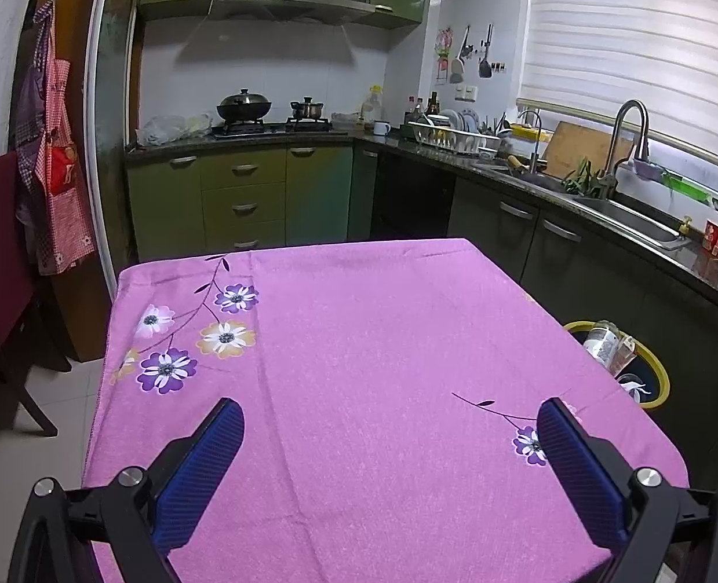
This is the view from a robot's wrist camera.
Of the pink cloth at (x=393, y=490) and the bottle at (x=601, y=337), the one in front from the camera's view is the pink cloth.
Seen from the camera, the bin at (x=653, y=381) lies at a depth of forty-five centimetres.
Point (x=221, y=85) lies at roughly one hundred eighty-five centimetres from the camera.
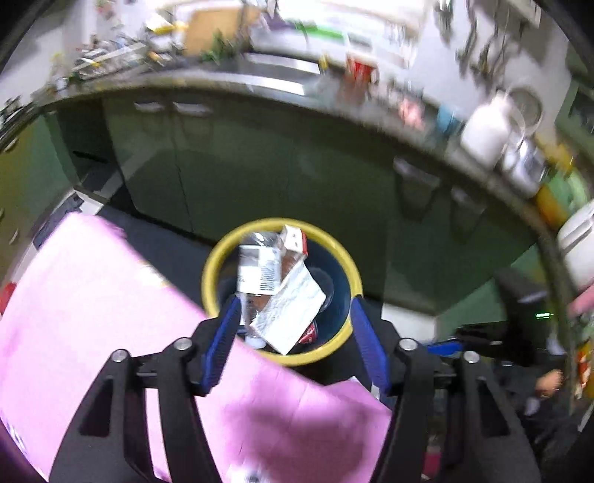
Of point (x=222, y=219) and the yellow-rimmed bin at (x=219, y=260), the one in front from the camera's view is the yellow-rimmed bin at (x=219, y=260).
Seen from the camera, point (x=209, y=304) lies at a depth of twenty-seven centimetres.
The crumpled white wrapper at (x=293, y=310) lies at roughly thirty-four centimetres from the camera.
